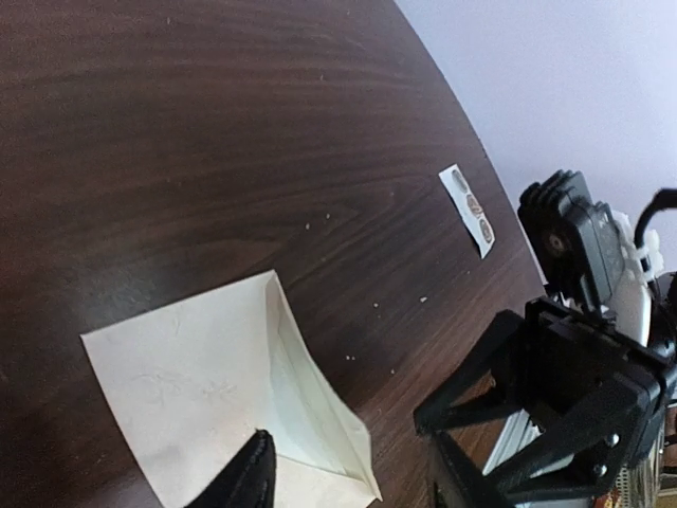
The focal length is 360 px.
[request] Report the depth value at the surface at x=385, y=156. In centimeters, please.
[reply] about 32.9 cm
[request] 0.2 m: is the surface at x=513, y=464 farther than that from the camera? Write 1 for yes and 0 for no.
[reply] 0
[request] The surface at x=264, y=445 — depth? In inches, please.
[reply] about 3.3 in
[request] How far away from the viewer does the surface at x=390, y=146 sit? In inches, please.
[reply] about 13.5 in
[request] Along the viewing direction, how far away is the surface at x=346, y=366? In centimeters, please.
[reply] about 22.3 cm
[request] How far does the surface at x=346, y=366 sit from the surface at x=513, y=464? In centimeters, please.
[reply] about 12.9 cm
